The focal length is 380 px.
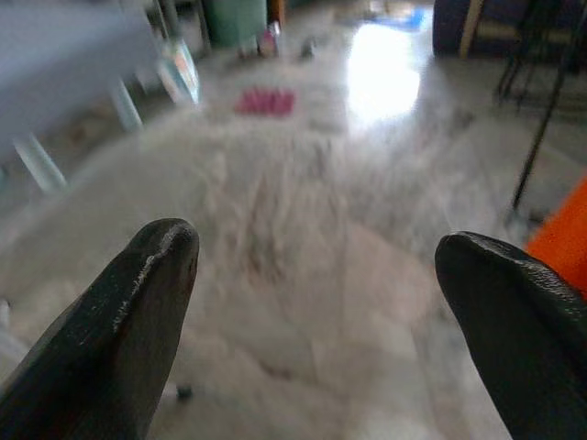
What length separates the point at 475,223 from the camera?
3.783 feet

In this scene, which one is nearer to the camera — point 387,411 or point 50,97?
point 50,97

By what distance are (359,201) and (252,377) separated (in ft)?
2.154

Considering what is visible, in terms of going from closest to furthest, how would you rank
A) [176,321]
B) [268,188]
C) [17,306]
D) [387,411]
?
[176,321] → [387,411] → [17,306] → [268,188]

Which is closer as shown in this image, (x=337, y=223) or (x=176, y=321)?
(x=176, y=321)

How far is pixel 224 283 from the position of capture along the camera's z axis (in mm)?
1016

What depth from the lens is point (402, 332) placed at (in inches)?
35.44

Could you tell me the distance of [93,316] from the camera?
2.36 inches

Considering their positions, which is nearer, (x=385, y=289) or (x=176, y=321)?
(x=176, y=321)

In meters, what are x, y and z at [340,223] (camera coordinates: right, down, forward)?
(0.133, 0.011, 1.171)

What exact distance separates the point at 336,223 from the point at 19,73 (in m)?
0.976

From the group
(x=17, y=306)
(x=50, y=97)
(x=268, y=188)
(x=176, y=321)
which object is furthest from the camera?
(x=268, y=188)

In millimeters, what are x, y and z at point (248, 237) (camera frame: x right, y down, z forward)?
(-153, 55, 1138)

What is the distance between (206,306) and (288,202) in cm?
45.2

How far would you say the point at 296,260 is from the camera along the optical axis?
106.8 cm

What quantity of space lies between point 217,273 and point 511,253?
3.313 feet

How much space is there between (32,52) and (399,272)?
93.2 cm

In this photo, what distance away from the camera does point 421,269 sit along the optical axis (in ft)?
3.385

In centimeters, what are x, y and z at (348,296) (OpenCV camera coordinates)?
(13.0, 20.1, 97.4)

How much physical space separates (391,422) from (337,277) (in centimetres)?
37.0

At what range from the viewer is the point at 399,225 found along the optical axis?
3.796ft

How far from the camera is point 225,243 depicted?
3.690 ft

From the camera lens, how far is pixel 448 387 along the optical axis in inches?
32.02
